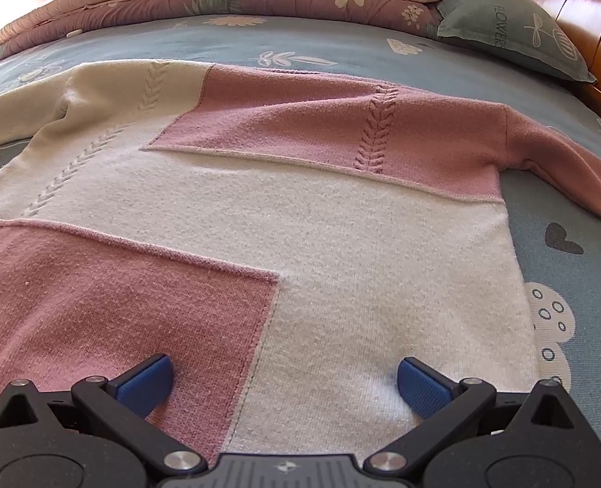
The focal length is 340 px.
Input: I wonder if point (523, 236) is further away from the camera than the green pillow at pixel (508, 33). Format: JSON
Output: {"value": false}
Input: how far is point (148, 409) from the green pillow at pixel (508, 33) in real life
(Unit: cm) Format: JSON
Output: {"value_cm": 92.8}
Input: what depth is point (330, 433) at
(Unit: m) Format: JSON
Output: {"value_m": 0.122}
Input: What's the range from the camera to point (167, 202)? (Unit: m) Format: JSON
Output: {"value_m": 0.208}
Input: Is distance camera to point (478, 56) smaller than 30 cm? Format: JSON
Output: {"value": false}
